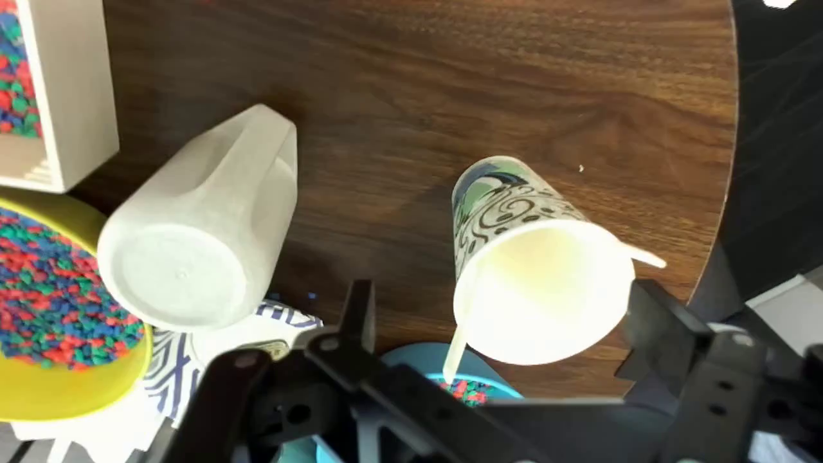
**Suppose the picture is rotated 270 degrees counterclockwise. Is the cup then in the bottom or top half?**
bottom

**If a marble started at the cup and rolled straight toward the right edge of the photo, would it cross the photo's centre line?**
no

